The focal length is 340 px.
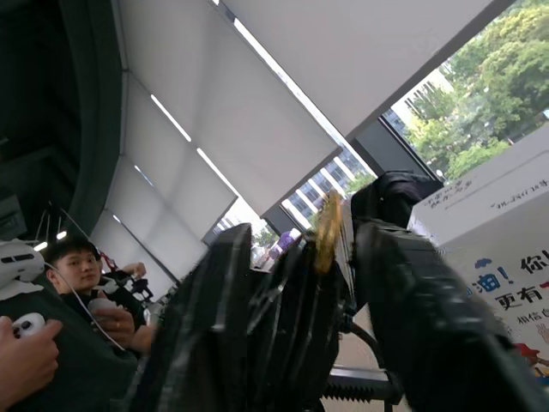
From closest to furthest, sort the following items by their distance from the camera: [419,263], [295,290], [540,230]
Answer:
[419,263] < [295,290] < [540,230]

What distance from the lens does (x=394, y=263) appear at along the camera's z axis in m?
0.072

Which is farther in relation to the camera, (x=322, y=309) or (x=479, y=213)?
(x=479, y=213)

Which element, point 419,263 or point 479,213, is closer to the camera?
point 419,263

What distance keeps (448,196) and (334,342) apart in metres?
0.257

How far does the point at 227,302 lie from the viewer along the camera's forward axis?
67 mm

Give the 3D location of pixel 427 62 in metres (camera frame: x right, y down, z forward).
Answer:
(0.590, -0.541, 1.251)

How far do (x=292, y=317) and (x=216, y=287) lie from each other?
0.028 metres

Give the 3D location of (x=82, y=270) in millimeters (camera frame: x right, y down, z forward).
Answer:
(-576, 198, 1026)

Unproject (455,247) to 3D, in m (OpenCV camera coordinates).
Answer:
(0.129, 0.029, 0.233)

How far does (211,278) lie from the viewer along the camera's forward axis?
71mm

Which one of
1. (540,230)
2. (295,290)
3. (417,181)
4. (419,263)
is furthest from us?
(417,181)

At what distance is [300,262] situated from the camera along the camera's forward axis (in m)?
0.092

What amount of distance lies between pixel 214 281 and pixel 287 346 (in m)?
0.030

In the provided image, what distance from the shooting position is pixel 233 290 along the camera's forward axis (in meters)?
0.070

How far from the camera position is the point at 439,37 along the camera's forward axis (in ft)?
3.812

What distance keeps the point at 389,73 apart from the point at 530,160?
4.178ft

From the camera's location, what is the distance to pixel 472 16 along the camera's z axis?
1070 millimetres

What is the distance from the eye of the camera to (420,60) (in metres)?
1.254

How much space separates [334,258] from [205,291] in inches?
1.57

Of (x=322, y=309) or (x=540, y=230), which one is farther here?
(x=540, y=230)

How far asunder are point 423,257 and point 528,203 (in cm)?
17.9

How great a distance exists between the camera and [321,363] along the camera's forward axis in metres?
0.091
